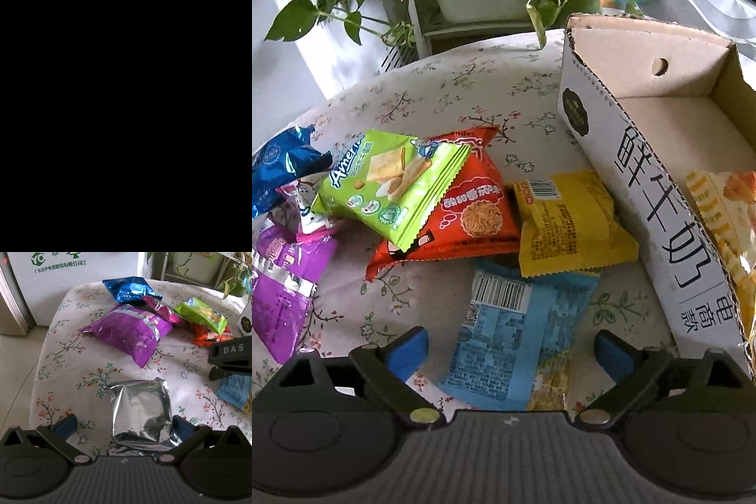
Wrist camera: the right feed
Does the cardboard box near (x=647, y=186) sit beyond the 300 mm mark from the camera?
no

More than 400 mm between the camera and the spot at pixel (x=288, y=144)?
no

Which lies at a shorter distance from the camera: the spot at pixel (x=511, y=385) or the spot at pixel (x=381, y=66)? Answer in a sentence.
The spot at pixel (x=511, y=385) is in front.

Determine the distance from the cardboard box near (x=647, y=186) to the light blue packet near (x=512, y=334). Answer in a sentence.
That's roughly 102 mm.

